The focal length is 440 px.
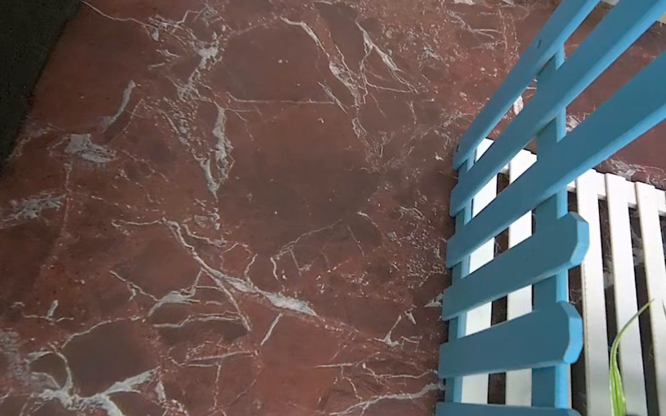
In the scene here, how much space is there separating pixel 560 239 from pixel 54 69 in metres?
0.35

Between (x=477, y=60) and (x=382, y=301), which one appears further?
(x=477, y=60)

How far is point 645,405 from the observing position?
302mm

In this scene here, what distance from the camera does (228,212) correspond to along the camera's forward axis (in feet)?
1.07

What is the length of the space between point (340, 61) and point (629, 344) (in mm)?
312

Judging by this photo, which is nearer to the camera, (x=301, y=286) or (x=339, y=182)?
(x=301, y=286)

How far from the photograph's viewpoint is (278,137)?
350 mm

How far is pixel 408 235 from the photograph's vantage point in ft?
1.11

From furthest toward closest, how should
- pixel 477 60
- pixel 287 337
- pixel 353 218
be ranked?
pixel 477 60
pixel 353 218
pixel 287 337

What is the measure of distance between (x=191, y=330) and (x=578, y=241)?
237 millimetres

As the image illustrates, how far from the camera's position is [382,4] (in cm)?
40.7

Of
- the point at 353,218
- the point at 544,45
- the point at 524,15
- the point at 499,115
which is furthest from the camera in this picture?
the point at 524,15

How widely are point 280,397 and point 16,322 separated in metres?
0.16

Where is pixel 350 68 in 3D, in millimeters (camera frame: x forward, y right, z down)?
(379, 17, -113)

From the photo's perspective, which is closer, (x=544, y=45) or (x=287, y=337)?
(x=544, y=45)

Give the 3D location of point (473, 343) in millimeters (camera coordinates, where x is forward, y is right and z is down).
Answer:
(250, 81, 72)

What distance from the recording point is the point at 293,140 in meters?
0.35

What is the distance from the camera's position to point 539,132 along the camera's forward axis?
22.6 centimetres

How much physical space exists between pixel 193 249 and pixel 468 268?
19.1 cm

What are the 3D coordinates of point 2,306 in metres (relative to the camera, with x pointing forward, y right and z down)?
(0.293, -0.190, 0.053)

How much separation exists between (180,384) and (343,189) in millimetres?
160

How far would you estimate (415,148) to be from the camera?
36.4 centimetres

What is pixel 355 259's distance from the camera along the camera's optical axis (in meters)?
0.33
